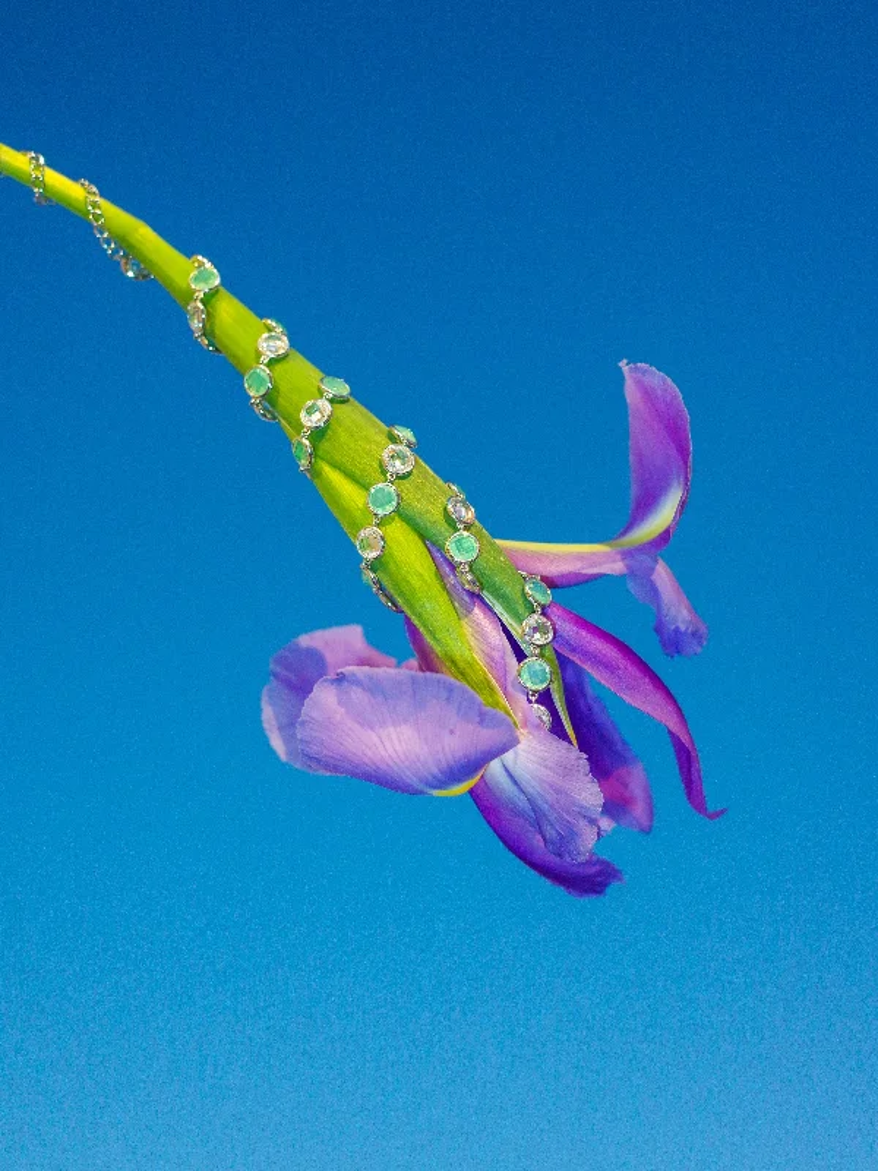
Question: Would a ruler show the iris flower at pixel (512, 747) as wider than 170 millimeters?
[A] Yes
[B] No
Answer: B

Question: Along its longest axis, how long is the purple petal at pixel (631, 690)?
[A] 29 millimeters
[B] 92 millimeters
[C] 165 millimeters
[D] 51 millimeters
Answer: D

